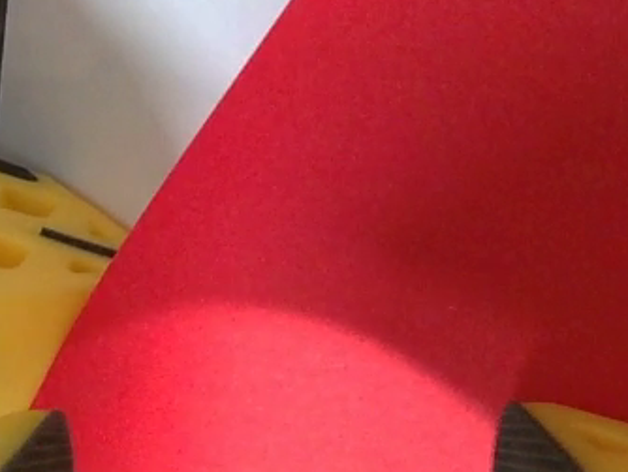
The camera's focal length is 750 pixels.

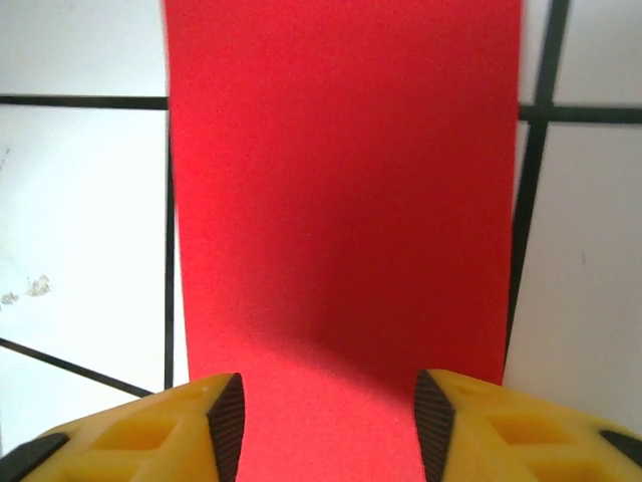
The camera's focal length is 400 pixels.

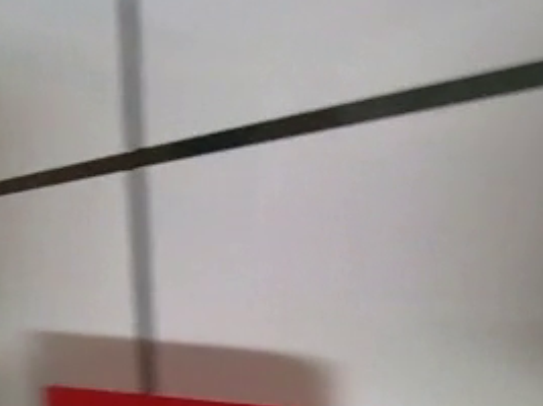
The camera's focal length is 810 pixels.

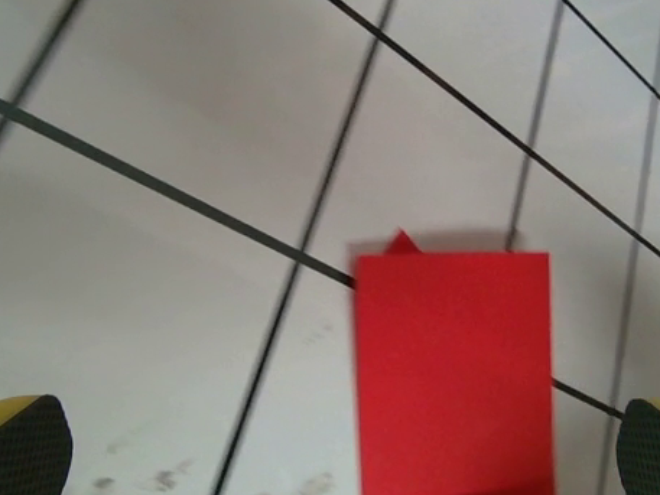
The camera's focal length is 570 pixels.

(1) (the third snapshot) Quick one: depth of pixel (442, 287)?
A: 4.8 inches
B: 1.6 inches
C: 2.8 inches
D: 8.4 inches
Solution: A
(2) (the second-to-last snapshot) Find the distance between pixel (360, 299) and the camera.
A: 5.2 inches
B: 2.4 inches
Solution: A
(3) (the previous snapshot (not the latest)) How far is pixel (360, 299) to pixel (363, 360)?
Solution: 0.4 inches
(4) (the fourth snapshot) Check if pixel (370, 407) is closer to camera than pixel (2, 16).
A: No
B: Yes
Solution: A
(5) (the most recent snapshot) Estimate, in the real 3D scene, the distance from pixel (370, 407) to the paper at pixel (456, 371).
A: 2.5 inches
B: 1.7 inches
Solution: B
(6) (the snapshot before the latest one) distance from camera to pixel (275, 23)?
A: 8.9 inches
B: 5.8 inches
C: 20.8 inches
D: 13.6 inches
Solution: B
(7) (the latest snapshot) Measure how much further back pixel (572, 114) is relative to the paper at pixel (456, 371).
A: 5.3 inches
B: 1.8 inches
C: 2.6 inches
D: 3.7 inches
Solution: C
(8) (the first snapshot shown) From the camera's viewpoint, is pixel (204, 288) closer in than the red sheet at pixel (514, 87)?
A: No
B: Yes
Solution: A
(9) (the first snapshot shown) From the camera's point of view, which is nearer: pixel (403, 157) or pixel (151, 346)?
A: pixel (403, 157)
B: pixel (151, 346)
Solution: A
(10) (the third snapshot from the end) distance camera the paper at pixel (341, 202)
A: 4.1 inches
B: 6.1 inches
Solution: A
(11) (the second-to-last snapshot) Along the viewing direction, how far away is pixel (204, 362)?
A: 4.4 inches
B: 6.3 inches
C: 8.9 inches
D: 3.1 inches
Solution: B
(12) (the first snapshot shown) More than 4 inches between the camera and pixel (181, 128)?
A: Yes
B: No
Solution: A
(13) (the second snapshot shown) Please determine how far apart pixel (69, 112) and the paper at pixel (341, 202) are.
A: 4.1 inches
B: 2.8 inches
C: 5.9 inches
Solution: A
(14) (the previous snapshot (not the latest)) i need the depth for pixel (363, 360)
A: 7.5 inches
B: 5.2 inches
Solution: B
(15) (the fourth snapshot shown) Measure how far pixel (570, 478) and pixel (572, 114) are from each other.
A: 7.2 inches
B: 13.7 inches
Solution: A
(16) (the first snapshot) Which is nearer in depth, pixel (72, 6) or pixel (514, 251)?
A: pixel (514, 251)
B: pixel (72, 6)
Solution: A
